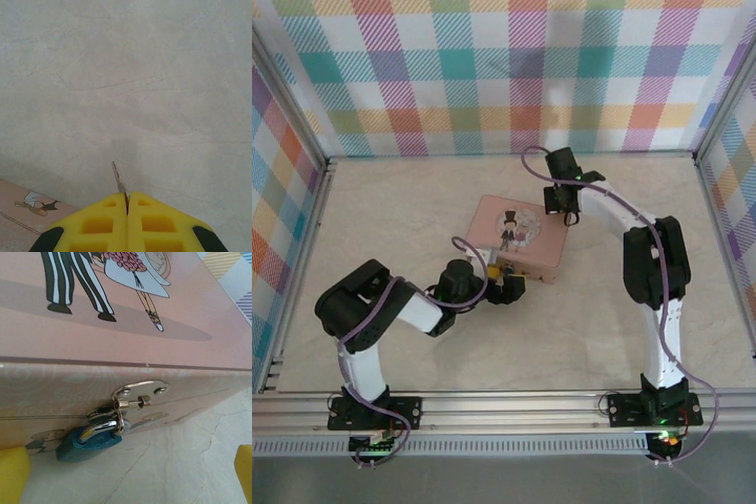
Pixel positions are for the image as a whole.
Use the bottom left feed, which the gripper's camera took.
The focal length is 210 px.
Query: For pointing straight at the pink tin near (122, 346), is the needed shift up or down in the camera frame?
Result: up
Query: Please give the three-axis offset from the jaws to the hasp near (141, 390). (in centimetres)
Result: 0.3 centimetres right / 3.5 centimetres up / 0.2 centimetres back
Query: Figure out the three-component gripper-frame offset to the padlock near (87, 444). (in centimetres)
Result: 2.0 centimetres left / 0.6 centimetres up / 0.1 centimetres forward
